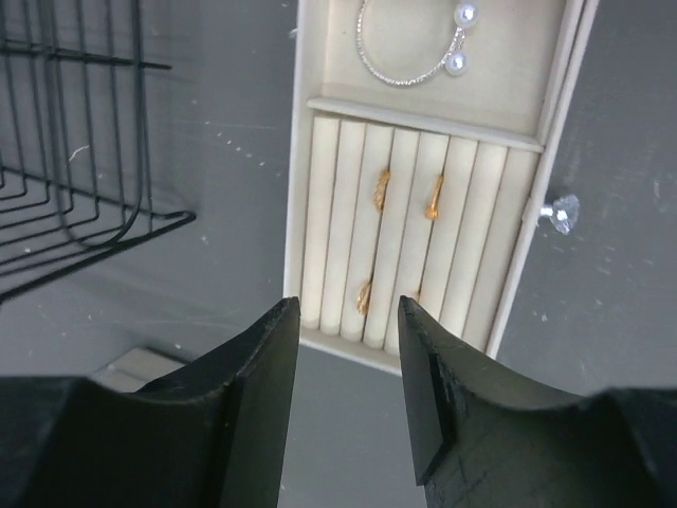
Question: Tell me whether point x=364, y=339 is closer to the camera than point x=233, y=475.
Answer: no

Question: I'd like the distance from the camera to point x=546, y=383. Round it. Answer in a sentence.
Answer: The photo places point x=546, y=383 at a depth of 25 cm.

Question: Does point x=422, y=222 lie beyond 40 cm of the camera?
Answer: no

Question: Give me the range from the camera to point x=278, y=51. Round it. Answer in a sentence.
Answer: In camera coordinates, point x=278, y=51 has a depth of 24 cm.

